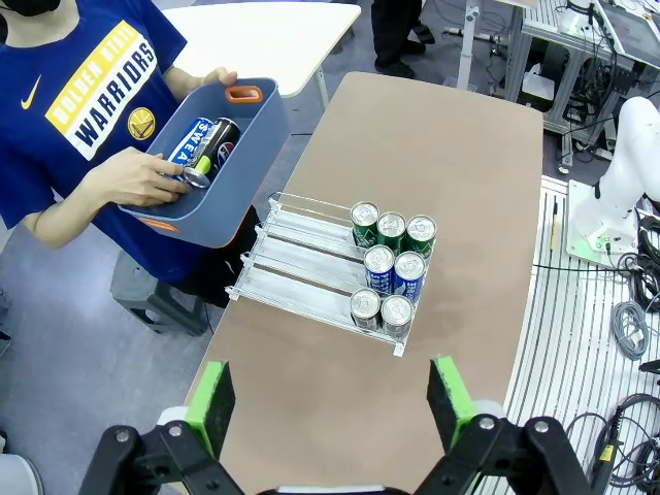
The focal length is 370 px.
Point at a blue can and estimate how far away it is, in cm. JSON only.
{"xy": [408, 265], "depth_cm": 60.3}
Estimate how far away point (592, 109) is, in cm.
166.3
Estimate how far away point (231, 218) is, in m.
0.575
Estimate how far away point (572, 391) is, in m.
0.700
